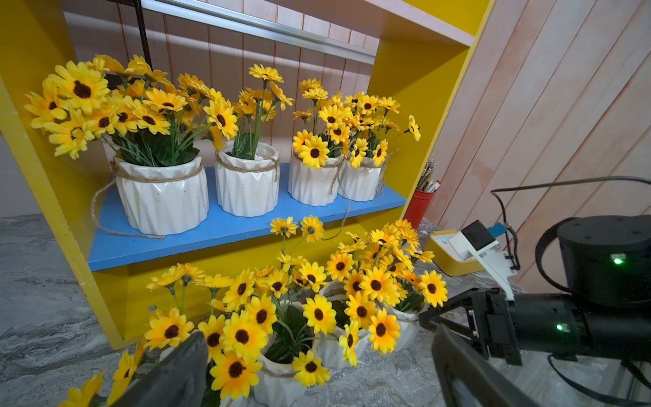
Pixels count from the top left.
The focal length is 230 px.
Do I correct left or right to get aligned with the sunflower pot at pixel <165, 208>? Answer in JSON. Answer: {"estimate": "left"}
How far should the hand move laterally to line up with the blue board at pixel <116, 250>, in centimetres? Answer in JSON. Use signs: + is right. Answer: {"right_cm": -21.5}
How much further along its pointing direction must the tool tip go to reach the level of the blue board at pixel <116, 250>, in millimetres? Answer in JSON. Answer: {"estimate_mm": 134}
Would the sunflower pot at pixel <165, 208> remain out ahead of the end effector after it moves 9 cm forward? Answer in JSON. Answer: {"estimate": true}
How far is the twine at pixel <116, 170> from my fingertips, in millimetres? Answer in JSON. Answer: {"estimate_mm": 278}
